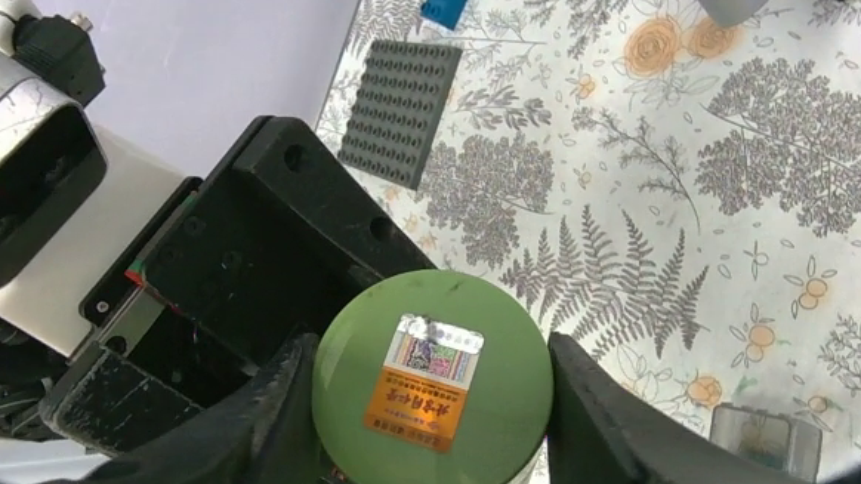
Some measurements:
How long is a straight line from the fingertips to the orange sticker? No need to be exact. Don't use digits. Three centimetres
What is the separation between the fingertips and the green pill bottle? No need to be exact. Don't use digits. Two centimetres
